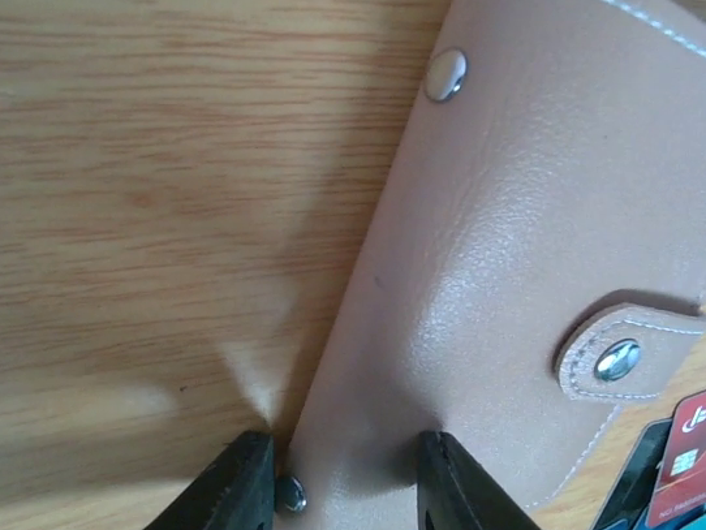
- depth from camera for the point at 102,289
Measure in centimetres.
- about 7.0 cm
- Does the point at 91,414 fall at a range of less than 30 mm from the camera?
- no
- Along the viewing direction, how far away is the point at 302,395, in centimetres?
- about 9.4 cm
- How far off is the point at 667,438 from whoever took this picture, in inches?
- about 6.4 in
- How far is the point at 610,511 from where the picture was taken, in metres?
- about 0.170 m
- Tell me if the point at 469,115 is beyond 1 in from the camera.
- yes
